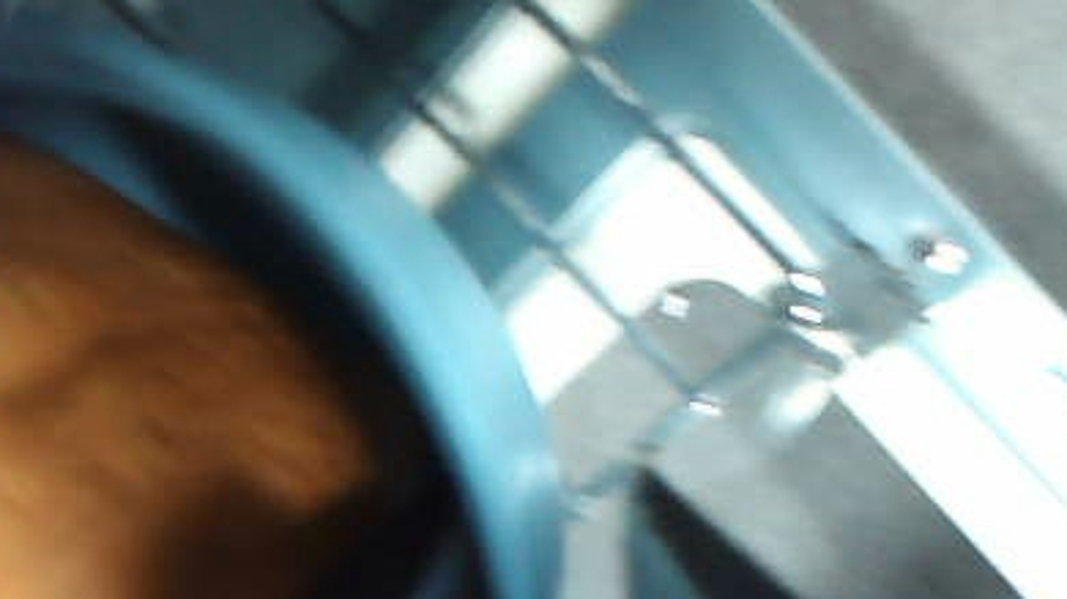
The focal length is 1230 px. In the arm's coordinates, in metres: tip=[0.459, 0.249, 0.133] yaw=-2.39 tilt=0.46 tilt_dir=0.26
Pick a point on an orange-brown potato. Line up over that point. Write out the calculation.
Orange-brown potato: at (47, 458)
Where the gripper would land: (557, 496)
Error right in the picture ≈ -0.041 m
Error up in the picture ≈ 0.008 m
Picture right, in the arm's axes = (cos(yaw), sin(yaw)) = (cos(-2.39), sin(-2.39)) = (-0.731, -0.683)
Picture up, in the arm's axes = (-sin(yaw), cos(yaw)) = (0.683, -0.731)
Move = error right × picture right + error up × picture up = -0.041 × (-0.731, -0.683) + 0.008 × (0.683, -0.731) = (0.035, 0.022) m
Target = tip + move = (0.459, 0.249) + (0.035, 0.022) = (0.494, 0.271) m
Distance to move = √(0.035² + 0.022²) = 0.041 m
Lined up already (within 0.02 m)? 0.041 ≥ 0.02, so no
